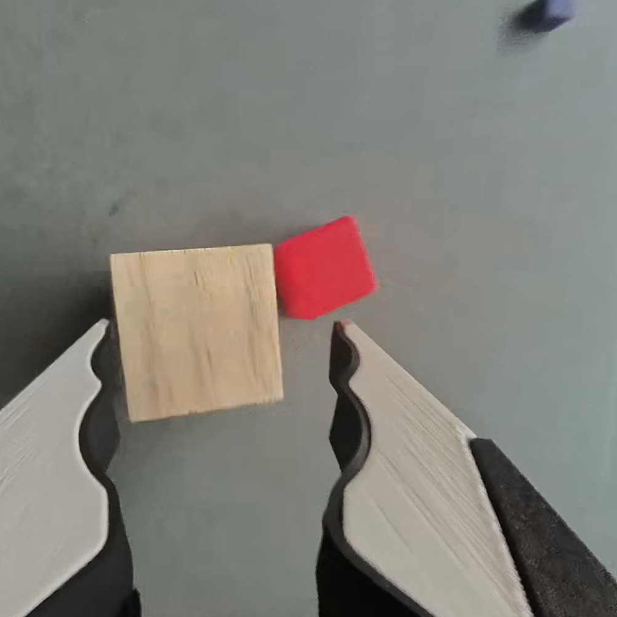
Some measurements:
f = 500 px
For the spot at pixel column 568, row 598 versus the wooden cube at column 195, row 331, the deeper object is the wooden cube at column 195, row 331.
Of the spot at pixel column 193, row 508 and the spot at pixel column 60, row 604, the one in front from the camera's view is the spot at pixel column 60, row 604.
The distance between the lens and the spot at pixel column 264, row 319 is 15.0 cm.
